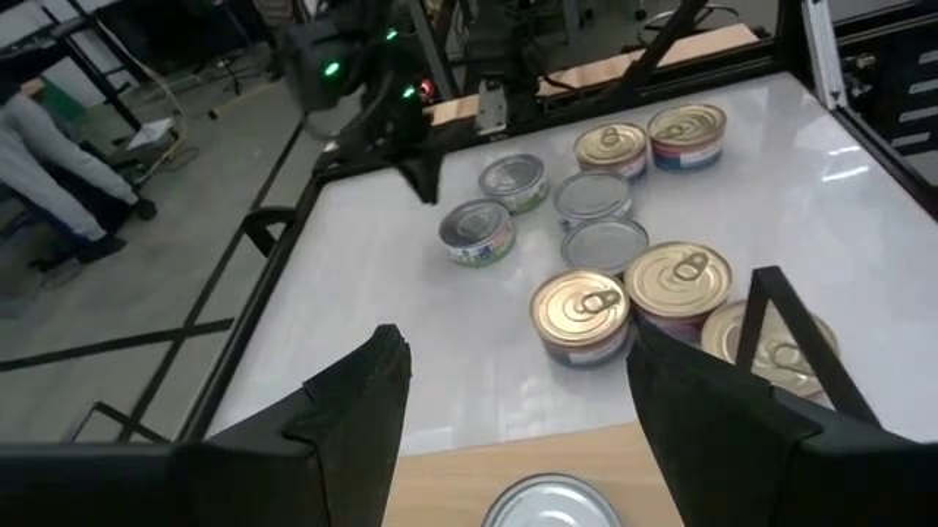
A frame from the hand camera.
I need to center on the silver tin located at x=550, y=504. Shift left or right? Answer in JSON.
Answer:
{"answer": "right"}
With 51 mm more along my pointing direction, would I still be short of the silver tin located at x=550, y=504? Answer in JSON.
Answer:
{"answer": true}
